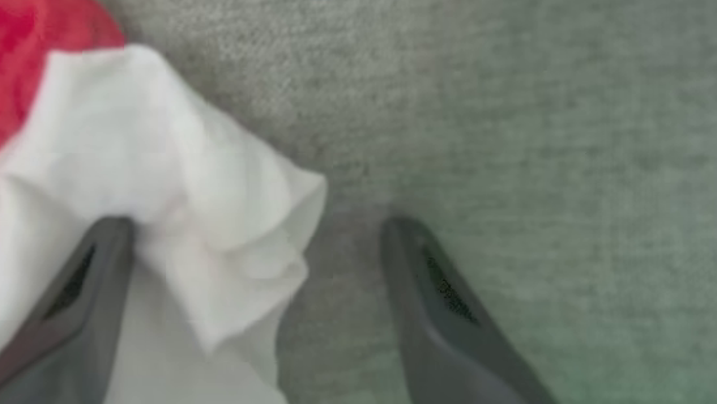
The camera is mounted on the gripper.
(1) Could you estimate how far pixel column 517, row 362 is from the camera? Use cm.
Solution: ~8.1 centimeters.
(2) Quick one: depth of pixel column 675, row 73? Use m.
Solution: ~0.085 meters.
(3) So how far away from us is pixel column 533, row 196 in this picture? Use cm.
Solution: ~8.9 centimeters.
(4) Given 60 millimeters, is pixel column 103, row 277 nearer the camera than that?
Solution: No.
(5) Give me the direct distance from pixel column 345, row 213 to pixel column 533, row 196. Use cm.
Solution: ~2.5 centimeters.
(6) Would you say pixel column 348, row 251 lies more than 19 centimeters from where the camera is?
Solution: No.
